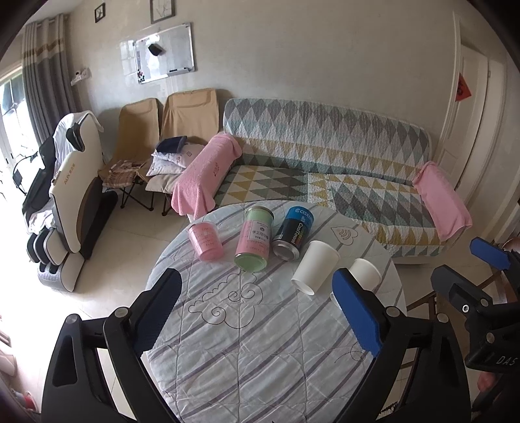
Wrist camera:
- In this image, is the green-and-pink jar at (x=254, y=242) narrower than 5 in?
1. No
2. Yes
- 2. Yes
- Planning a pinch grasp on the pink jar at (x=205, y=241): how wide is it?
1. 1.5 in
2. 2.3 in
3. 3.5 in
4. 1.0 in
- 2. 2.3 in
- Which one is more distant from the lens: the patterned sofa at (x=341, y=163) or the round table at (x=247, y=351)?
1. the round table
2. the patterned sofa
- 2. the patterned sofa
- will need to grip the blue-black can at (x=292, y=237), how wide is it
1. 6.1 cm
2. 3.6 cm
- 1. 6.1 cm
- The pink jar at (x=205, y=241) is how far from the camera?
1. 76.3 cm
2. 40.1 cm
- 2. 40.1 cm
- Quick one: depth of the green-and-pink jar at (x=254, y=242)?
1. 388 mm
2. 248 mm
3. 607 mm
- 1. 388 mm
